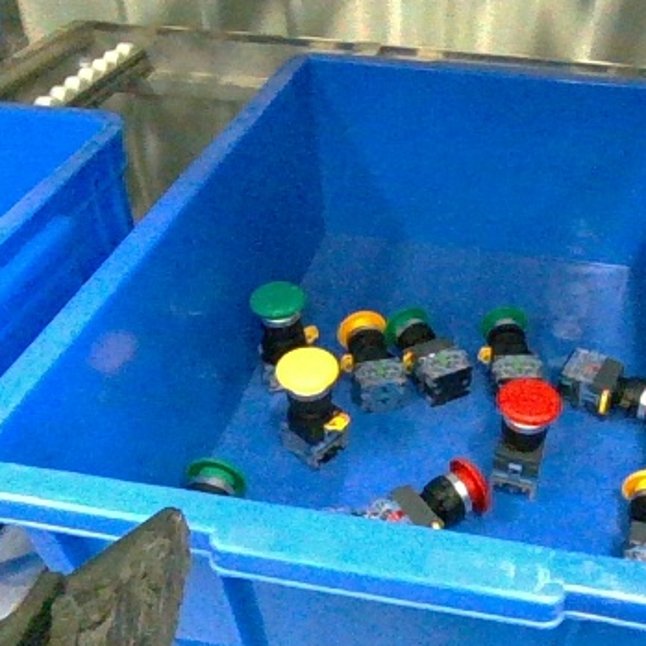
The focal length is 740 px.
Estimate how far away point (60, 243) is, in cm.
43.7
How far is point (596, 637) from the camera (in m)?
0.279
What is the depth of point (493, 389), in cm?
56.0
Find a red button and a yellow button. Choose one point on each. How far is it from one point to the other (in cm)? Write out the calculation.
Red button: at (528, 406), depth ≈ 45.3 cm
Yellow button: at (306, 371), depth ≈ 46.3 cm
Offset across the image ≈ 13.9 cm
Depth offset = 46.3 − 45.3 = 1.0 cm
Total distance = √(offset across the image² + depth offset²) = √(13.9² + 1.0²) = 13.9 cm
